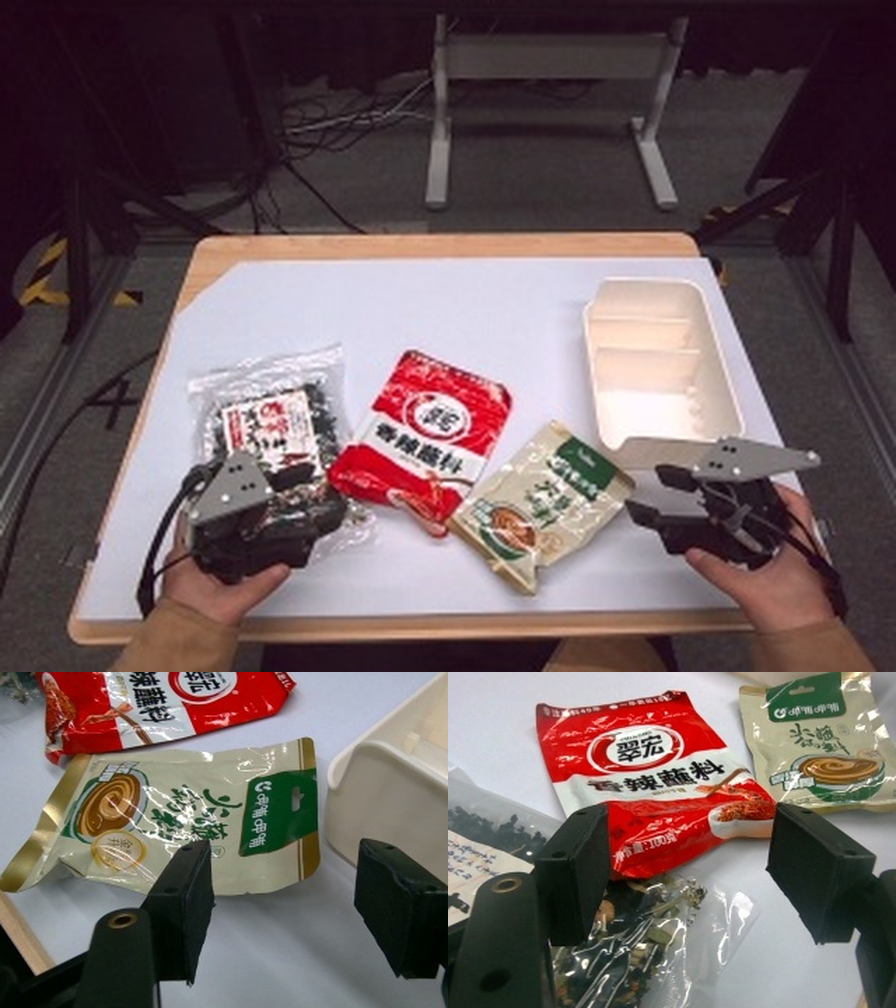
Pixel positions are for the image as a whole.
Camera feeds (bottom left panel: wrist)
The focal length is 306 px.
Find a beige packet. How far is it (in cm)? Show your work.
Location: (174, 828)
Edge pixels: (31, 836), (317, 812)
Apparent size = √((317 − 31)² + (836 − 812)²) = 287 px
Real size ≈ 17.4 cm
Distance from the camera = focal length × real size / apparent size = 306 × 17.4 / 287 = 18.6 cm
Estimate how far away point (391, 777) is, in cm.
11.8
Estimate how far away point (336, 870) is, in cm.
18.9
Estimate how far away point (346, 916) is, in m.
0.17
